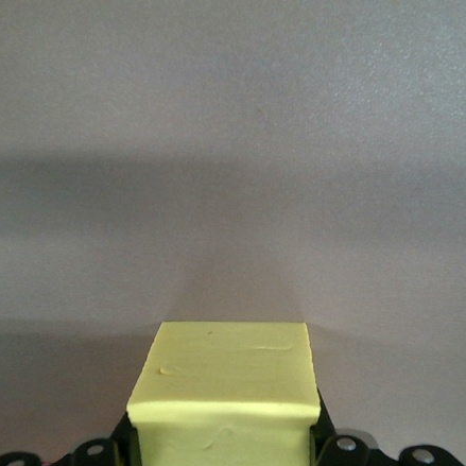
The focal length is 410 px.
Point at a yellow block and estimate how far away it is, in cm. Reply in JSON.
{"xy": [224, 406], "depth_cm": 12.2}
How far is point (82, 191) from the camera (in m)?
0.163
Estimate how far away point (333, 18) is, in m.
0.144
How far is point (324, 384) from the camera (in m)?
0.189
